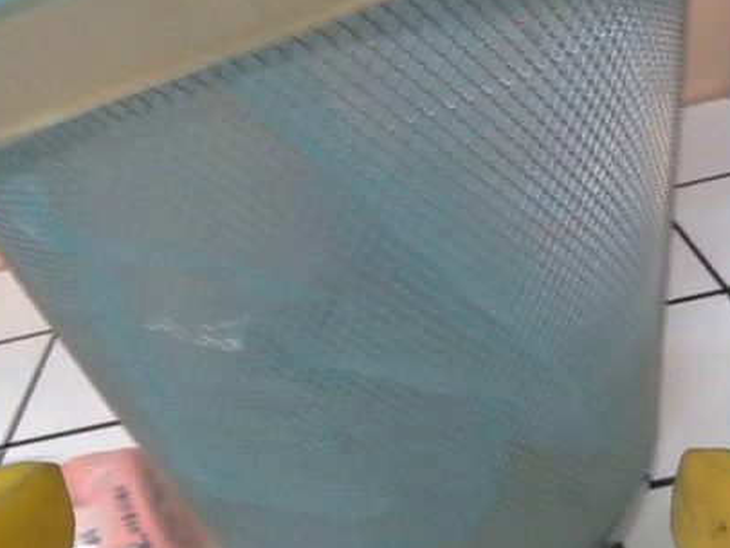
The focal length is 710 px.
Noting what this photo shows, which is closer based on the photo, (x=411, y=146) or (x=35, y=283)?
(x=411, y=146)

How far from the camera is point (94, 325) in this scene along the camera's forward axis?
178 millimetres

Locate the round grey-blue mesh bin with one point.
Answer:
(370,296)

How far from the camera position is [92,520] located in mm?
262

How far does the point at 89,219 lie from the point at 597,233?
4.58 inches

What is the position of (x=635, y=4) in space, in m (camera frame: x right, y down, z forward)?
(0.054, -0.054, 0.141)

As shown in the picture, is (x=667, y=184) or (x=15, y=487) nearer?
(x=15, y=487)

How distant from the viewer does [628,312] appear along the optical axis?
0.667ft

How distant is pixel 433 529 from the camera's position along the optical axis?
0.22 metres

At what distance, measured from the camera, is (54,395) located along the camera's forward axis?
426 millimetres

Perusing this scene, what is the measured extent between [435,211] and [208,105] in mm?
51

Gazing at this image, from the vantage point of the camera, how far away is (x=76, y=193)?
0.14 m

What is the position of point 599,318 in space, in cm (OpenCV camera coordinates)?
(6.2, 1.2, 19.1)

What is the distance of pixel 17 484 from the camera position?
0.08 meters

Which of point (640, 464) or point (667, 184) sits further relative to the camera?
point (640, 464)

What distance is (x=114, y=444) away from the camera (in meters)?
0.38

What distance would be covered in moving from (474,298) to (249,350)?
2.10 inches

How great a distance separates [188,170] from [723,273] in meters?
0.33
